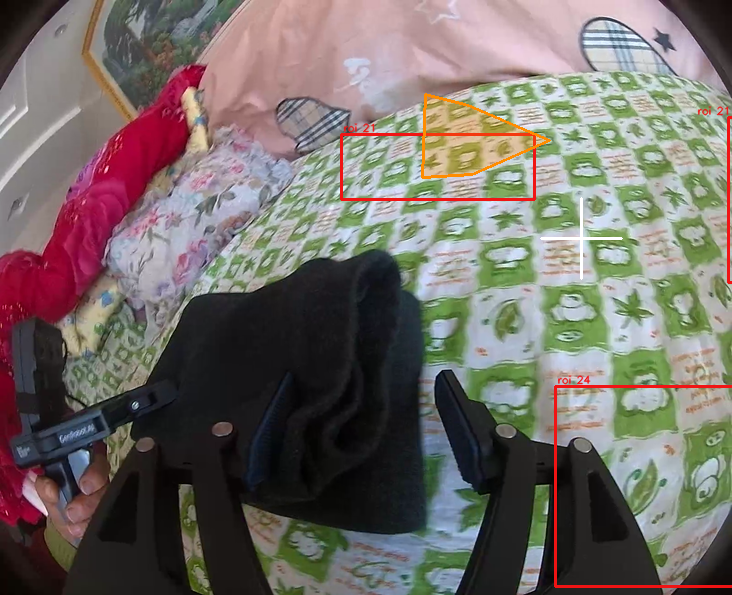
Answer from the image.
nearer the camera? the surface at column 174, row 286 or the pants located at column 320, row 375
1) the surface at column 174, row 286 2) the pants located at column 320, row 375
2
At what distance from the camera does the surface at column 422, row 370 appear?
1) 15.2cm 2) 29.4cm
1
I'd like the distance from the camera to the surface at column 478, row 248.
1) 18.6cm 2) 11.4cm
1
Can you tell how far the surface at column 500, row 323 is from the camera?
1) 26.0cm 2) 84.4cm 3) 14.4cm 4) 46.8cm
3
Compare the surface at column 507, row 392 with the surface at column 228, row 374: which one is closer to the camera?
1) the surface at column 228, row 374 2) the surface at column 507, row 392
2
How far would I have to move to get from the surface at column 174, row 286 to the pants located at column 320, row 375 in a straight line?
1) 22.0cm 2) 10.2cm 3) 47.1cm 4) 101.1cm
3
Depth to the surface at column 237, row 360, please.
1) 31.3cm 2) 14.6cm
2
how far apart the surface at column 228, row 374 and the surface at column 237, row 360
1.1cm
